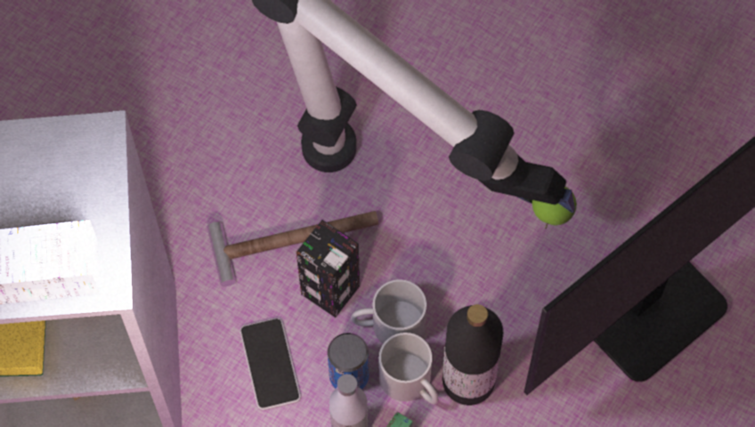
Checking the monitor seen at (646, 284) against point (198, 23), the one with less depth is the monitor seen at (646, 284).
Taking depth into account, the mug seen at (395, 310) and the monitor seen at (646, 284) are 0.45 metres apart.
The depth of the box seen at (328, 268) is 2.87 metres.
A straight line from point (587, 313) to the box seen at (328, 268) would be 0.44 metres long.
